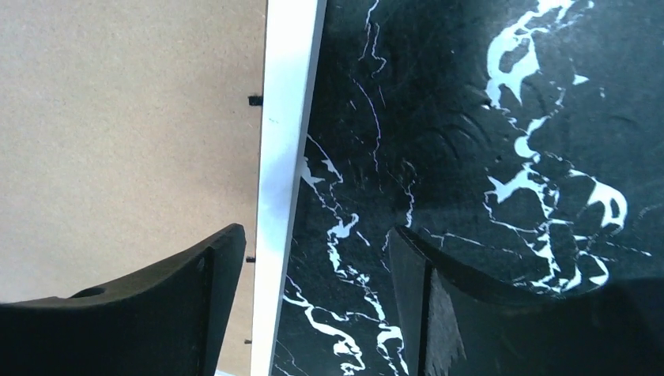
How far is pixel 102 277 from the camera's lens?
0.819ft

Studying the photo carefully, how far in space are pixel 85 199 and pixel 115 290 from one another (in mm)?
151

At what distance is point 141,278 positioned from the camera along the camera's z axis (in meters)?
0.085

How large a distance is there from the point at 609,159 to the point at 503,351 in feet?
0.357

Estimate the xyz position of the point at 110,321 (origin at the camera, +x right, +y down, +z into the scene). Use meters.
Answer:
(-0.038, 0.023, 0.058)

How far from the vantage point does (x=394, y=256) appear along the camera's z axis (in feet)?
0.435

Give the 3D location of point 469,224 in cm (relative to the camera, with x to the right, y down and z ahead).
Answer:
(6.4, 1.7, 15.9)

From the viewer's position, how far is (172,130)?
150 mm

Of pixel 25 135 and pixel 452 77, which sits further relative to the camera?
pixel 25 135

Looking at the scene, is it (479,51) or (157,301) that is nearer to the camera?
(157,301)

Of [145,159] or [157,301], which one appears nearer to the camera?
[157,301]

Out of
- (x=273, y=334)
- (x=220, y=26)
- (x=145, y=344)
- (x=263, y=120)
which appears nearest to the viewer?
(x=145, y=344)

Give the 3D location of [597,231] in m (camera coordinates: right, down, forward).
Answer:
(0.114, 0.019, 0.145)

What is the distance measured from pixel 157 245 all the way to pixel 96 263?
70 mm

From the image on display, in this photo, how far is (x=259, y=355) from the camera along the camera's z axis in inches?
10.83

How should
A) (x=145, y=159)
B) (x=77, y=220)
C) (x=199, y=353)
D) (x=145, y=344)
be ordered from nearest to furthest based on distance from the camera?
(x=145, y=344) → (x=199, y=353) → (x=145, y=159) → (x=77, y=220)

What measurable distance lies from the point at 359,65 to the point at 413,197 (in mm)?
64

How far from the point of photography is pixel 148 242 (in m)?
0.208

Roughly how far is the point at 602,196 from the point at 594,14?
72 mm

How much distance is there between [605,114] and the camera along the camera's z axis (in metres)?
0.116

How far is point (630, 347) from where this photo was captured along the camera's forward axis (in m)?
0.034

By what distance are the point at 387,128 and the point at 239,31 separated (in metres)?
0.065

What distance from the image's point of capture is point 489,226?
0.157m
